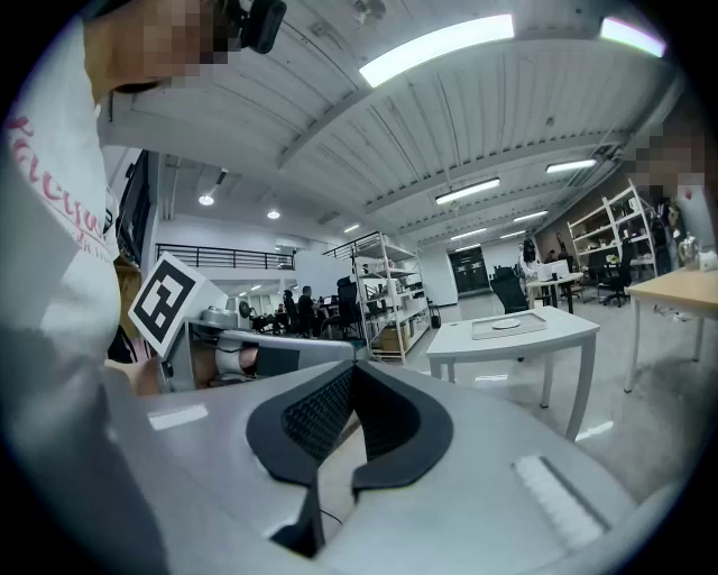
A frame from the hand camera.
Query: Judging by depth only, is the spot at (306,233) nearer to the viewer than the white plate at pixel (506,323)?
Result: No
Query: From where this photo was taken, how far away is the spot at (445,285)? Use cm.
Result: 448.1 cm
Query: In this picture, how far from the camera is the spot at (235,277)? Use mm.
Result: 4635 mm
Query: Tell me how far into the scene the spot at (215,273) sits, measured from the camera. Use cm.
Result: 413.4 cm
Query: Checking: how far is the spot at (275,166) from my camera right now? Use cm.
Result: 123.6 cm
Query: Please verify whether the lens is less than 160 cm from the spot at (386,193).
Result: No
